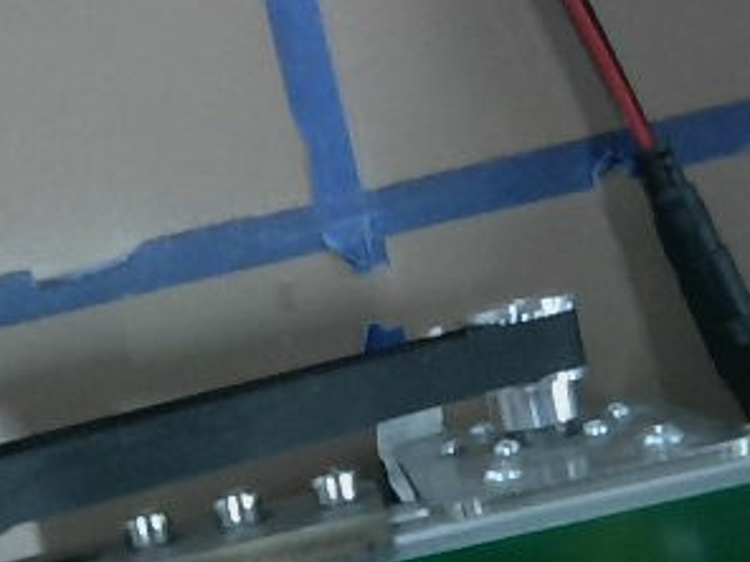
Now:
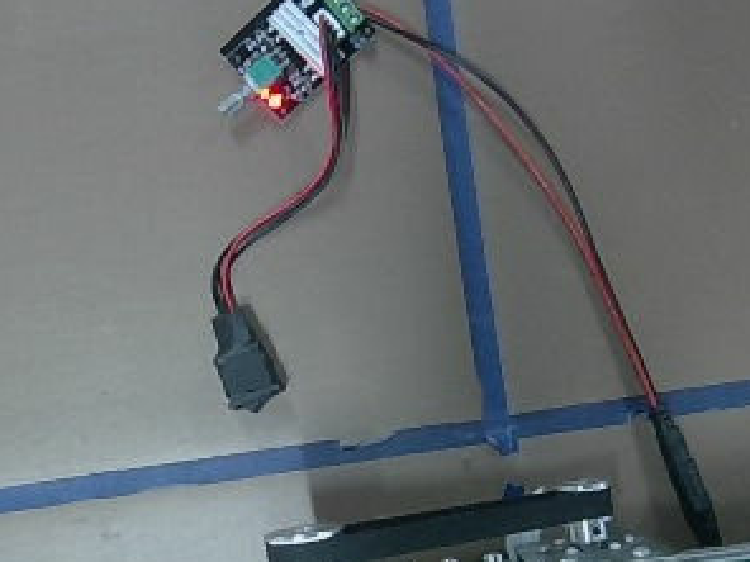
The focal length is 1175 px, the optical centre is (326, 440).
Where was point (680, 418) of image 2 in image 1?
[695, 169]
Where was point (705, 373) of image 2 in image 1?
[738, 75]
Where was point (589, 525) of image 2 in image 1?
[536, 390]
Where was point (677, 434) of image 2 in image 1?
[693, 199]
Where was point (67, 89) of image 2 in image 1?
out of view
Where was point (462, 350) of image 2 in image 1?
[258, 66]
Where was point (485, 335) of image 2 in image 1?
[301, 31]
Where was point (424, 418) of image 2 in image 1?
[196, 212]
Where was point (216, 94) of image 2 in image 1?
out of view
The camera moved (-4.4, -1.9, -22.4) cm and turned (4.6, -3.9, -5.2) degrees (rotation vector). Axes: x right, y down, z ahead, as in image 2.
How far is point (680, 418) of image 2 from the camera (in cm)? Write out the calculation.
Same point in image 1: (695, 169)
Lens distortion: small
Without the rotation = (695, 169) rotated by (-4.6, 3.9, 5.2) degrees = (798, 300)
Parallax in x = 798 - 680 = 118 px
Pixels from centre = 798 - 326 = 472 px
Depth = (focal length * move right - pixels from centre * move ahead) / parallax = (1175 * (-4.4) - 472 * (-22.4)) / 118 = (-5170 - (-10572.8)) / 118 = 5402.8 / 118 = 45.8 cm
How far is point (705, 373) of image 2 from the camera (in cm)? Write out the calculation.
Same point in image 1: (738, 75)
Lens distortion: small
Without the rotation = (738, 75) rotated by (-4.6, 3.9, 5.2) degrees = (848, 210)
Parallax in y = 210 - 373 = -163 px
Pixels from centre = 210 - 440 = -230 px
Depth = (focal length * move down - pixels from centre * move ahead) / parallax = (1175 * (-1.9) - (-230) * (-22.4)) / (-163) = (-2232.5 - 5152) / (-163) = -7384.5 / (-163) = 45.3 cm
